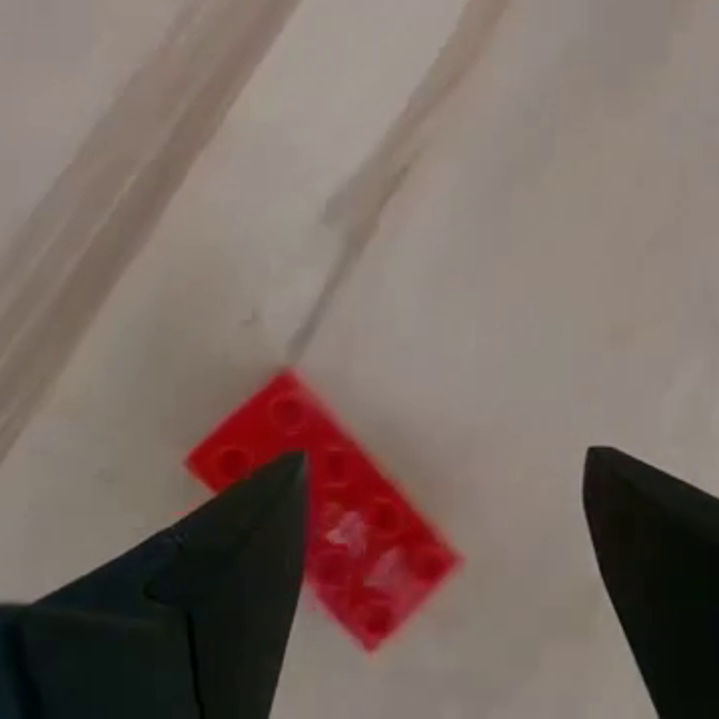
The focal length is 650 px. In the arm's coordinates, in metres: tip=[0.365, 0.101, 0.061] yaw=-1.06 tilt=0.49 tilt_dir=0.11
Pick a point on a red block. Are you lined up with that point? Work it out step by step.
Red block: pixel (330, 508)
Going straight down, the gripper lands at: (374, 455)
Offset right in the image ~ -0.014 m
Offset up in the image ~ -0.011 m
Image right, in the arm's axes = (cos(yaw), sin(yaw)) = (cos(-1.06), sin(-1.06)) = (0.489, -0.872)
Image up, in the arm's axes = (-sin(yaw), cos(yaw)) = (0.872, 0.489)
Move = offset right * image right + offset up * image up = -0.014 * (0.489, -0.872) + (-0.011) * (0.872, 0.489) = (-0.016, 0.007) m
Target = tip + move = (0.365, 0.101) + (-0.016, 0.007) = (0.349, 0.108) m
Distance to move = sqrt((-0.016)**2 + 0.007**2) = 0.017 m
Lined up (within 0.02 m)? 0.017 < 0.02, so yes
